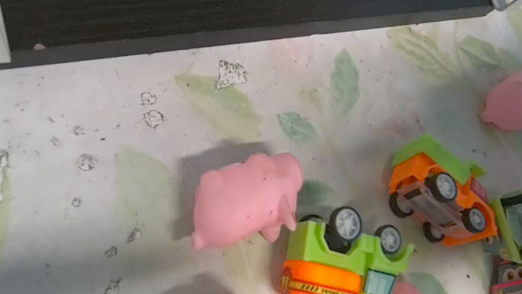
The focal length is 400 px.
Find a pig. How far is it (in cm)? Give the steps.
Location: (249, 193)
Endpoints: (194, 205), (298, 193)
Apparent span = √((298 − 194)² + (205 − 193)²) = 105 px
Actual span ≈ 3.9 cm
Depth = focal length × actual span ÷ apparent span = 400 × 3.9 ÷ 105 = 14.9 cm
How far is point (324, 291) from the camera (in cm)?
14.9
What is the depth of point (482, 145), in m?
0.237
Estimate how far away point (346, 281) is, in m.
0.154
